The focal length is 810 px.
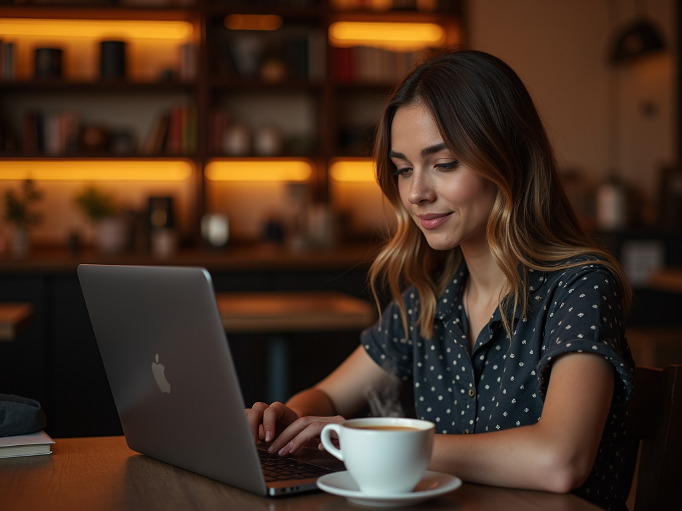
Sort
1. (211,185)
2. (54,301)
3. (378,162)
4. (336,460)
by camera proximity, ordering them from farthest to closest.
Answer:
(211,185), (54,301), (378,162), (336,460)

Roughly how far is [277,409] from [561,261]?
1.62 ft

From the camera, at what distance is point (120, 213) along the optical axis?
439 cm

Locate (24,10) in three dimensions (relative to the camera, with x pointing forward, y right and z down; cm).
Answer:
(425, -165, -128)

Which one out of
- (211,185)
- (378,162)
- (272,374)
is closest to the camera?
(378,162)

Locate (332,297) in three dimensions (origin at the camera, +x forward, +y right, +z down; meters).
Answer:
(3.27, -0.03, 0.17)

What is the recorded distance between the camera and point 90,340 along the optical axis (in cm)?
388

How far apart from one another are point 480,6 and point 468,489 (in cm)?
411

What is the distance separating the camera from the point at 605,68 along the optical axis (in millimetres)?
4789

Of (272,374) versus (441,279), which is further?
(272,374)

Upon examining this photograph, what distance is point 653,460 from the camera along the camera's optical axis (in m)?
1.18

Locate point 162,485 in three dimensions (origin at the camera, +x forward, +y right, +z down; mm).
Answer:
(978, -215, 277)

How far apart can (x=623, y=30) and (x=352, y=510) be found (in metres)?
4.44

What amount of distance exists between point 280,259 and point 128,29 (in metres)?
1.61

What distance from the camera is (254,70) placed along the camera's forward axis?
4441 millimetres

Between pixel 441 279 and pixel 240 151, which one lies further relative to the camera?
pixel 240 151

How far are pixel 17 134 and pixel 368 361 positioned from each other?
353 centimetres

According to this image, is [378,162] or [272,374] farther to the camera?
[272,374]

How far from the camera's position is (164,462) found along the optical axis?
1.09 m

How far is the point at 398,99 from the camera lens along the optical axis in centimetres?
138

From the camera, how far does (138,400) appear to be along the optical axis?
108 cm

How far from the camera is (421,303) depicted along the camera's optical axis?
1.51m

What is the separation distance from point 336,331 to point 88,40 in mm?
2170
